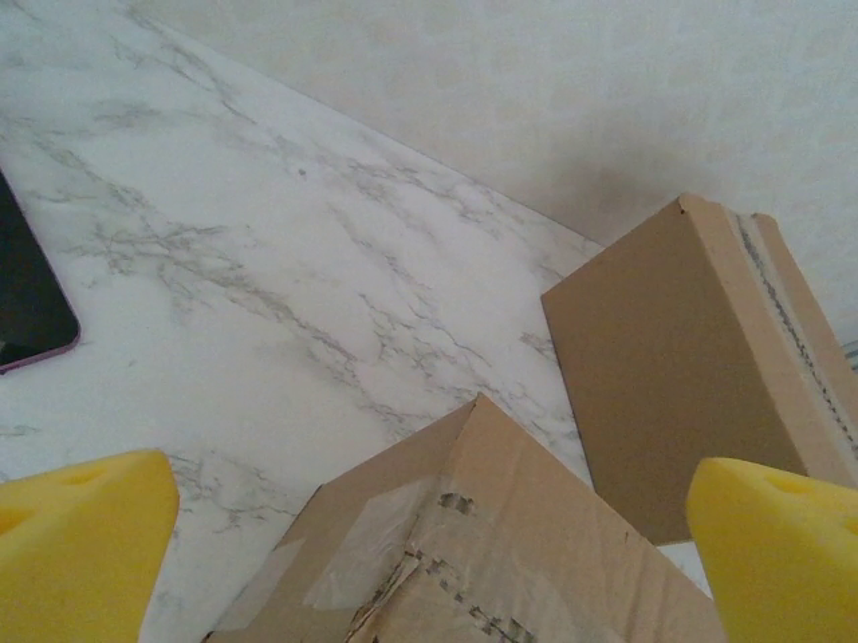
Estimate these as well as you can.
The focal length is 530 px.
Does the smartphone at <40, 327> come before or after the image centre in a left-to-right scan?
before
Does the smartphone at <40, 327> appear somewhere other than left of the photo's centre?
no
For someone facing the lens head-on, which arm, left or right, could reach the box at <699, 351> without crossing their body?
left
